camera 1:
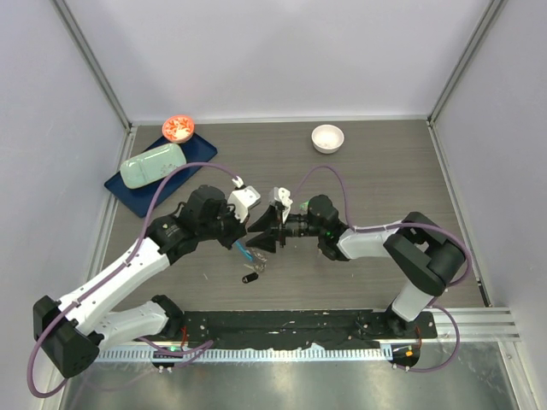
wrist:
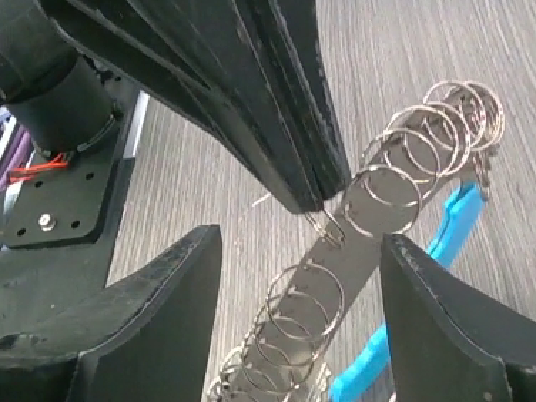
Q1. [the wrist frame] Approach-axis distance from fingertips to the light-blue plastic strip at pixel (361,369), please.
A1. 0.7 cm

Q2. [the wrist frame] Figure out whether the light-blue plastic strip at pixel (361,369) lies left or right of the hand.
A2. right

